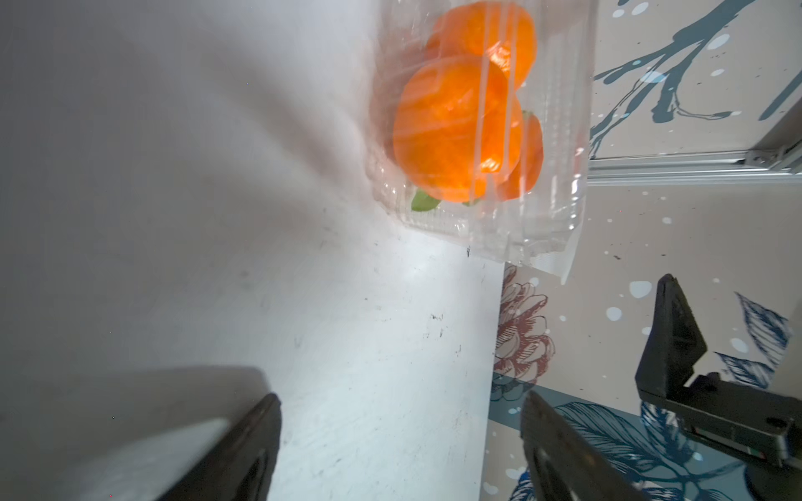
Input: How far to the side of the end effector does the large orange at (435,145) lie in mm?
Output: 16 mm right
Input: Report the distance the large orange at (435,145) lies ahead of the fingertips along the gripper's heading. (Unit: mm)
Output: ~68 mm
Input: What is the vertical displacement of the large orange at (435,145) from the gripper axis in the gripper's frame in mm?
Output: 69 mm up
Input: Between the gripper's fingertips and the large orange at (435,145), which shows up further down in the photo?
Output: the gripper's fingertips
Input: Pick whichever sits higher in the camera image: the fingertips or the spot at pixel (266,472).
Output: the fingertips
